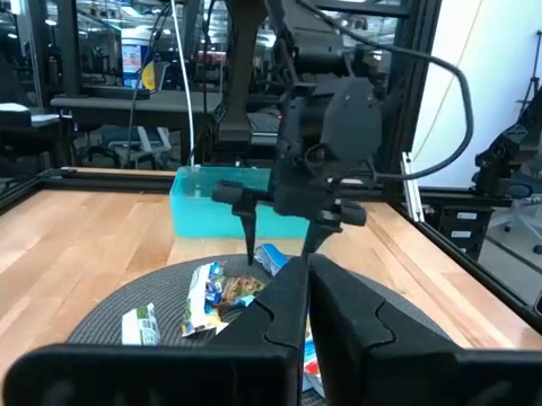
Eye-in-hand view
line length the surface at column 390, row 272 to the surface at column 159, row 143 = 80.1 centimeters.
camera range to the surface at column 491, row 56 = 271.6 centimeters.
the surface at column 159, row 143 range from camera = 107.5 centimeters.
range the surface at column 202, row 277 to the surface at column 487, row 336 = 30.8 centimeters.
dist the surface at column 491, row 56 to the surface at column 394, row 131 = 256.4 centimeters.
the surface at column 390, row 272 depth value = 50.5 centimeters.
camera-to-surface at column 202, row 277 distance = 38.6 centimeters.
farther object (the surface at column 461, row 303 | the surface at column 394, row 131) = The surface at column 394, row 131.
